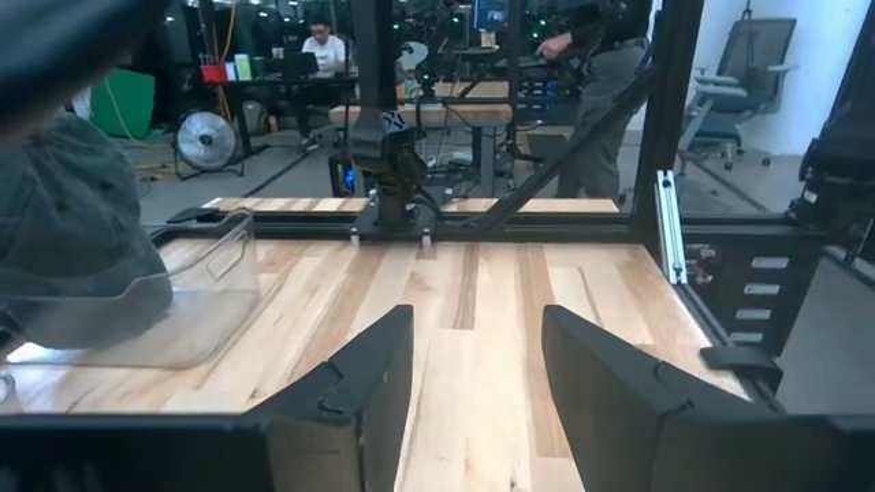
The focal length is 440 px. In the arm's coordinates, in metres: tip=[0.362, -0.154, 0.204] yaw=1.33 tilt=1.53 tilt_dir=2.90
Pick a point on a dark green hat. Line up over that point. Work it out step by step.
Dark green hat: pixel (69, 234)
Where the gripper would land: below the picture
Offset right in the picture ≈ -0.347 m
Offset up in the picture ≈ 0.276 m
Picture right, in the arm's axes = (cos(yaw), sin(yaw)) = (cos(1.33), sin(1.33)) = (0.238, 0.971)
Picture up, in the arm's axes = (-sin(yaw), cos(yaw)) = (-0.971, 0.238)
Move = offset right × picture right + offset up × picture up = -0.347 × (0.238, 0.971) + 0.276 × (-0.971, 0.238) = (-0.351, -0.271) m
New position = tip + move = (0.362, -0.154) + (-0.351, -0.271) = (0.011, -0.425) m
Distance to move = √((-0.351)² + (-0.271)²) = 0.443 m
Lined up before moving (within 0.02 m)? 0.443 ≥ 0.02, so no
